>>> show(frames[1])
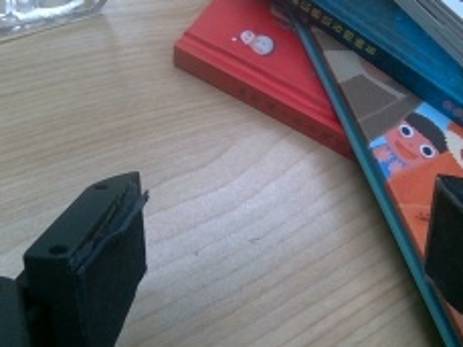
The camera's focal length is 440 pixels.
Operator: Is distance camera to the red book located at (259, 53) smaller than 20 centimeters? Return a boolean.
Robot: true
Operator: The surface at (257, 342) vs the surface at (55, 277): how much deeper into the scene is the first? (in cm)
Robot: 6.4
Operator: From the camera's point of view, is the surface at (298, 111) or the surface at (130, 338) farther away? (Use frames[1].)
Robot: surface at (298, 111)
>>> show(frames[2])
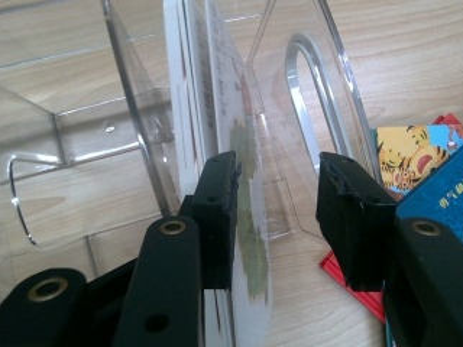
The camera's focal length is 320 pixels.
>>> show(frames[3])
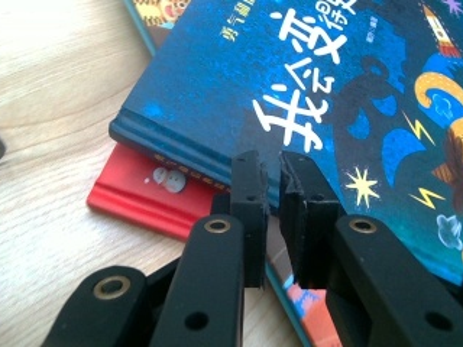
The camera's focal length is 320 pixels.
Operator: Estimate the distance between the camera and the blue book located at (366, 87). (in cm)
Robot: 16.0
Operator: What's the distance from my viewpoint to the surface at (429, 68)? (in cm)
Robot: 18.3
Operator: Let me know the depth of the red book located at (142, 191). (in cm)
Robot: 12.4
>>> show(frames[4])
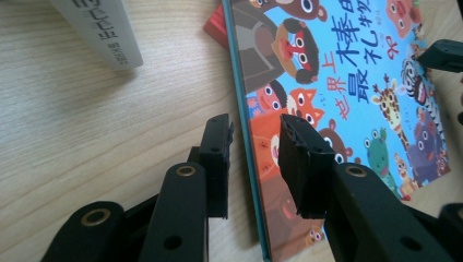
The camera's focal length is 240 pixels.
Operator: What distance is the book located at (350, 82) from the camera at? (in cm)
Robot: 18.3
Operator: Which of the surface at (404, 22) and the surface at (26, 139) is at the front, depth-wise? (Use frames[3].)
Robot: surface at (26, 139)
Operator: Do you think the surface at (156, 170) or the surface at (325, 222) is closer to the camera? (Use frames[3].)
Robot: surface at (325, 222)
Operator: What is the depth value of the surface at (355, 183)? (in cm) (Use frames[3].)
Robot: 12.7
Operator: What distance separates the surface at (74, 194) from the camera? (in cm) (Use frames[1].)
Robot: 14.2
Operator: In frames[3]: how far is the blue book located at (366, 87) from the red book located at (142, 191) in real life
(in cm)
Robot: 12.2
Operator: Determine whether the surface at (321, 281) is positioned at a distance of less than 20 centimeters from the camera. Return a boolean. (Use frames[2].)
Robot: false
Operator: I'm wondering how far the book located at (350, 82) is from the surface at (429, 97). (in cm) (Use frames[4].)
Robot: 14.0
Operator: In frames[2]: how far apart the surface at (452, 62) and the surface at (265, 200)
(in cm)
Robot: 21.6
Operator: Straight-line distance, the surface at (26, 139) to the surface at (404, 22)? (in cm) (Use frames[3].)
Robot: 21.7
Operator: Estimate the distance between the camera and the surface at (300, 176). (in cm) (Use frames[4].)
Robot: 8.2
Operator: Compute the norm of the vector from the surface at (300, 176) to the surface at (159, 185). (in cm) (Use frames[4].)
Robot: 7.5
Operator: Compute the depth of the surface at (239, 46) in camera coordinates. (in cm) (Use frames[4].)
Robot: 13.4
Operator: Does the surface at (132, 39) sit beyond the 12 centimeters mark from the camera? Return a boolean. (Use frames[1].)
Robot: true
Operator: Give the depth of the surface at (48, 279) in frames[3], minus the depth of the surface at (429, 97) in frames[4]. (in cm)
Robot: -13.9
